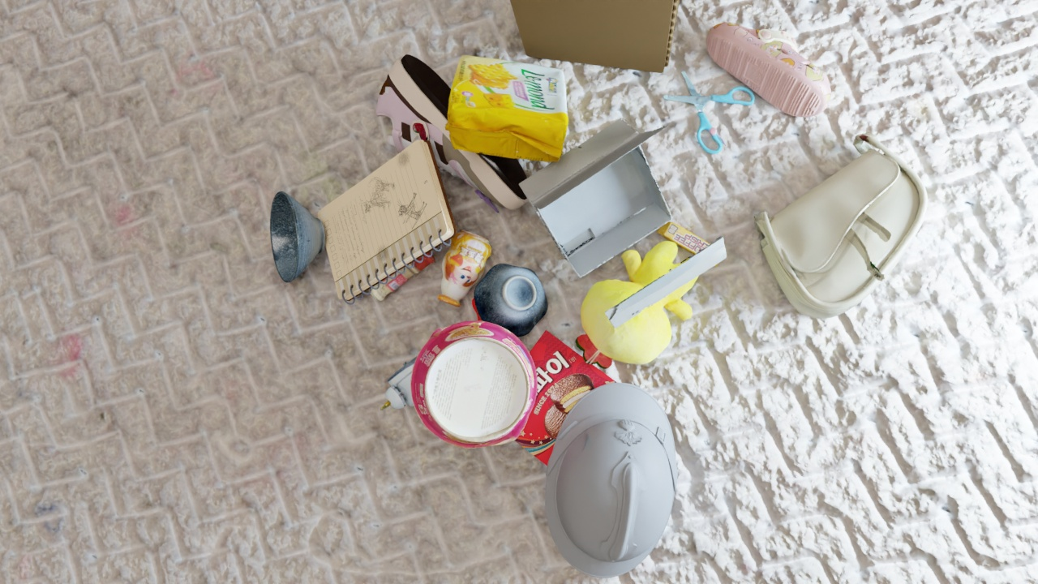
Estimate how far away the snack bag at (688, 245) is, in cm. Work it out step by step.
Opposite edges: (666, 222), (726, 257)
Physical span across the line of sight ≈ 9.9 cm
Apparent span = √((726 - 666)² + (257 - 222)²) = 69 px
Focal length ≈ 740 px
Distance from the camera = focal length × physical span / apparent span = 740 × 9.9 / 69 = 106.2 cm
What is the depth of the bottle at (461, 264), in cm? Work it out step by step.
Opposite edges: (477, 234), (446, 303)
Physical span across the line of sight ≈ 11.0 cm
Apparent span = √((477 - 446)² + (303 - 234)²) = 76 px
Distance from the camera = focal length × physical span / apparent span = 740 × 11.0 / 76 = 107.1 cm
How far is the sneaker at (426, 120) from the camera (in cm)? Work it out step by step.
Opposite edges: (390, 69), (518, 208)
Physical span across the line of sight ≈ 28.1 cm
Apparent span = √((518 - 390)² + (208 - 69)²) = 189 px
Distance from the camera = focal length × physical span / apparent span = 740 × 28.1 / 189 = 110.0 cm
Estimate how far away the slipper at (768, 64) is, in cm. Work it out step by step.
Opposite edges: (714, 25), (825, 108)
Physical span across the line of sight ≈ 19.6 cm
Apparent span = √((825 - 714)² + (108 - 25)²) = 139 px
Distance from the camera = focal length × physical span / apparent span = 740 × 19.6 / 139 = 104.3 cm
